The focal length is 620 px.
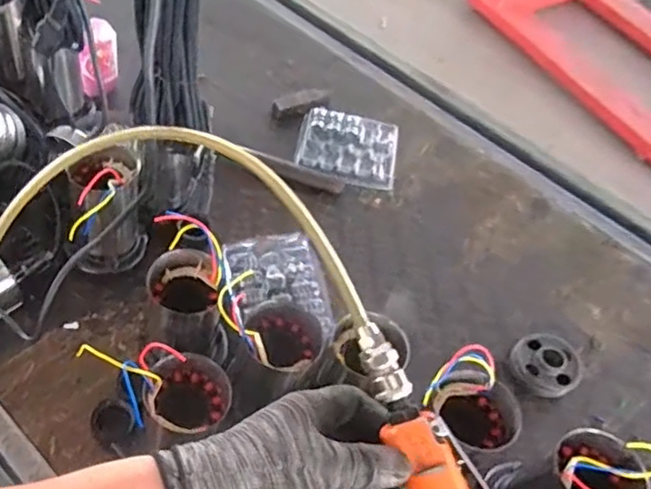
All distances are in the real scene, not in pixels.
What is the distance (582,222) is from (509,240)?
0.13 metres

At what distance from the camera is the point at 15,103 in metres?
0.92

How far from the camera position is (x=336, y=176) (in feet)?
3.59

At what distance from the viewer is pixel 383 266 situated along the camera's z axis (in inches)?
39.71

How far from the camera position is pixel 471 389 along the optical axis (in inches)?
28.20

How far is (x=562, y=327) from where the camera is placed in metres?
1.02

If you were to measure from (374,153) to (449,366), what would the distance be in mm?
533

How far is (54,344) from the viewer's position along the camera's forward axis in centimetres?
78.6

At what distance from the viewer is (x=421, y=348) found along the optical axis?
0.93 metres

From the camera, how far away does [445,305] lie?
3.261 feet

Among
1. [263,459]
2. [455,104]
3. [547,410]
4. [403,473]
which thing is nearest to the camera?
[263,459]

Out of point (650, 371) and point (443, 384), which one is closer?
point (443, 384)

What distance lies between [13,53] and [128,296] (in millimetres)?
467

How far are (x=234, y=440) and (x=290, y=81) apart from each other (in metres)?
1.02

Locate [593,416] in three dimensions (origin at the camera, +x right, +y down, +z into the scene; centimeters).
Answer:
(35.8, 24.3, 92.3)

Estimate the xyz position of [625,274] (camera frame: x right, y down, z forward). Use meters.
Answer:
(0.462, 0.060, 1.111)

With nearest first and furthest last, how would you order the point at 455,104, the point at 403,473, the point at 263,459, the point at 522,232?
1. the point at 263,459
2. the point at 403,473
3. the point at 522,232
4. the point at 455,104

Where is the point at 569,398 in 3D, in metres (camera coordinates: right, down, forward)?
(0.332, 0.224, 0.940)

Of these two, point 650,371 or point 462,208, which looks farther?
point 462,208

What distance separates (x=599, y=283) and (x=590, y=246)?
0.223 feet

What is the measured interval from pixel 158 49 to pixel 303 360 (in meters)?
0.36

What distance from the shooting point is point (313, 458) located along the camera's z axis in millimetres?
344

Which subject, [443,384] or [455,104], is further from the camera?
[455,104]
